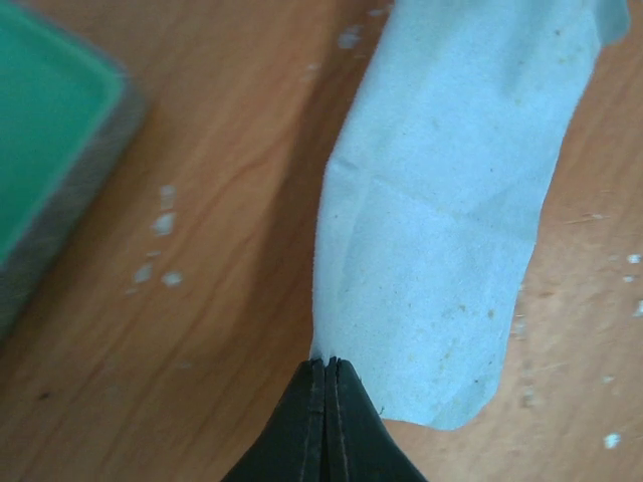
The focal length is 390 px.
| camera proximity the spot at (478,308) vs the spot at (247,463) | the spot at (247,463) |
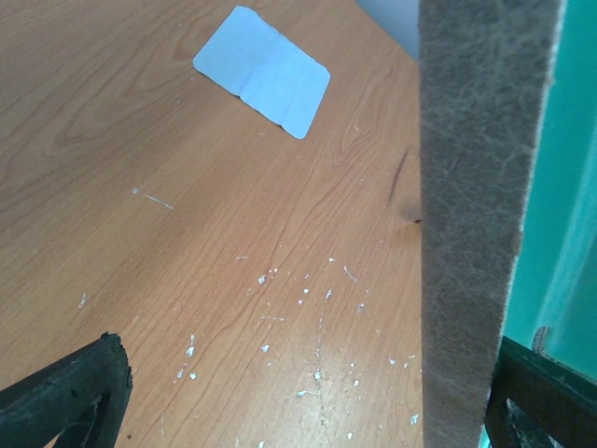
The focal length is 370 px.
| camera proximity the spot at (320,75) vs the spot at (349,323) | the spot at (349,323) |
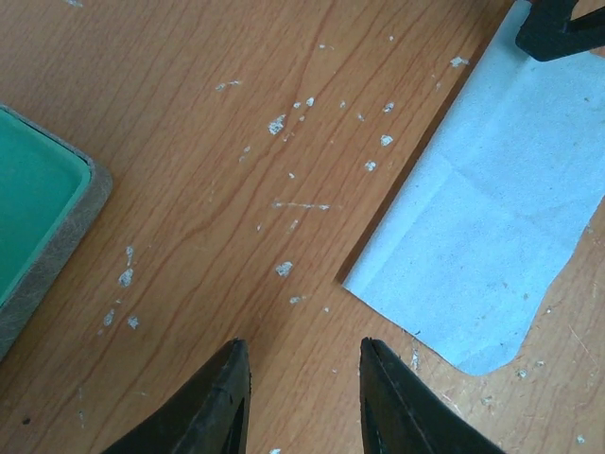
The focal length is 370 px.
| camera proximity the spot at (212,436) vs the spot at (427,284) | the spot at (212,436) |
